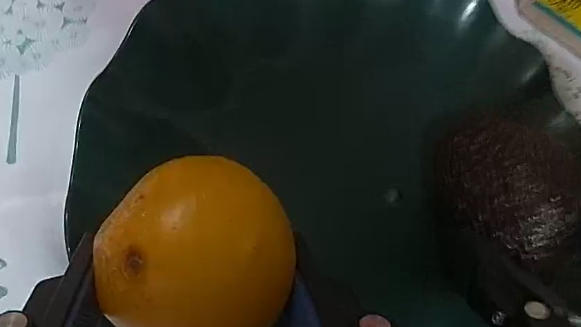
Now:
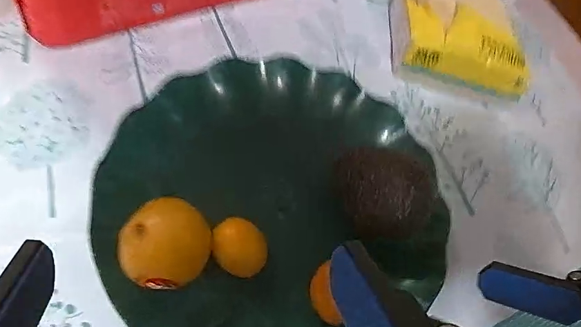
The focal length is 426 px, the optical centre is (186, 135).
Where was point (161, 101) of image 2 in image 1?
out of view
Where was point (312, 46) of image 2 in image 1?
out of view
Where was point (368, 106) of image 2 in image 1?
[510, 44]
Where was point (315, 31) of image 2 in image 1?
out of view
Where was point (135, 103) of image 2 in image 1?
out of view
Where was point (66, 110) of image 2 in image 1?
out of view
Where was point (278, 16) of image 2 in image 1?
out of view
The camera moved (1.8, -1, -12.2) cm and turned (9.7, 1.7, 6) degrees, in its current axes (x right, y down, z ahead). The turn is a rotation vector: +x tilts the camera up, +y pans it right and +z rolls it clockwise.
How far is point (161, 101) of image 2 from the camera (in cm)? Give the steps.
Match in image 1: out of view, so can't triangulate
Depth by eye ≈ 30.7 cm
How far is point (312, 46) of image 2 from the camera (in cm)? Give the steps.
Match in image 1: out of view, so can't triangulate
Depth by eye ≈ 36.8 cm
